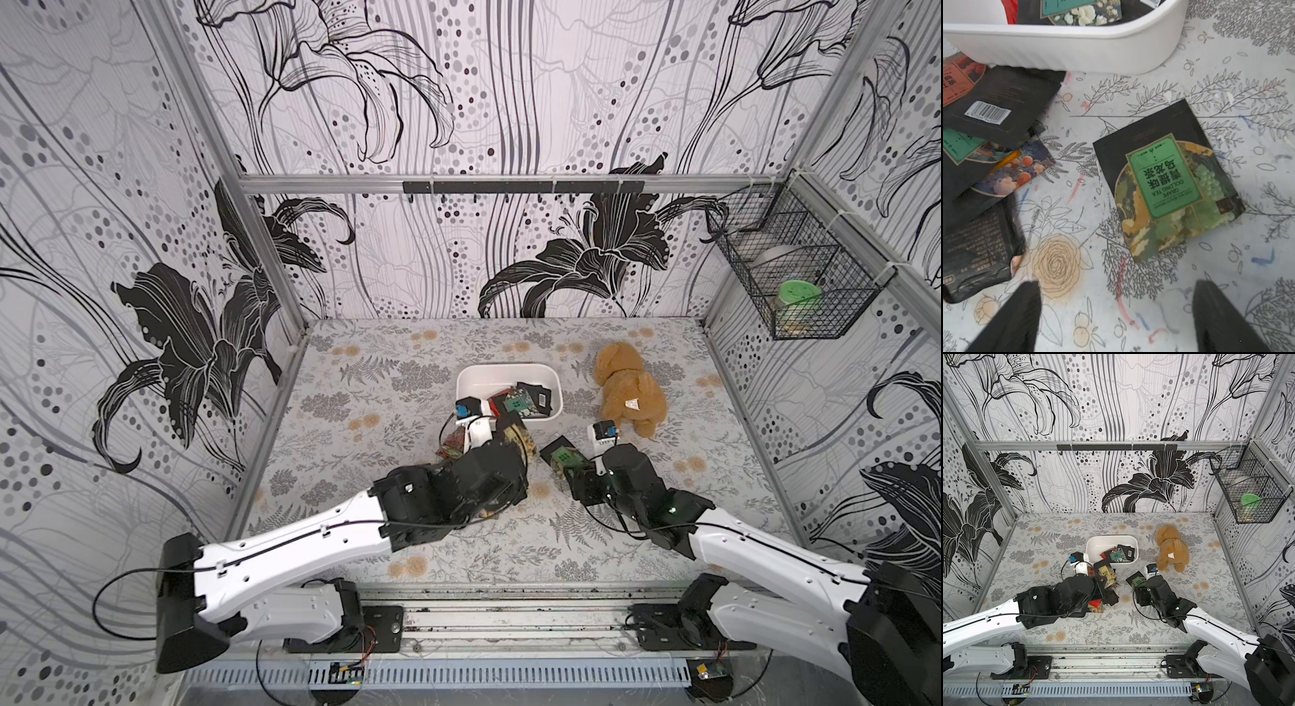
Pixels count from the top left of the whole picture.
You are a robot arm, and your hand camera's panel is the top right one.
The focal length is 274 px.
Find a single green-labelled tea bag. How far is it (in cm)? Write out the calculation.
Pixel: (1169, 179)
Endpoints: (1136, 122), (1191, 236)
Span in pixels = √((1191 − 1136)² + (236 − 122)²) = 127 px
Real span ≈ 8.6 cm
Distance from the camera = focal length × real span ÷ span in pixels = 274 × 8.6 ÷ 127 = 18.6 cm
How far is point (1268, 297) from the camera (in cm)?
15.5
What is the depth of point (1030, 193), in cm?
21.7
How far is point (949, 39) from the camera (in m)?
0.237
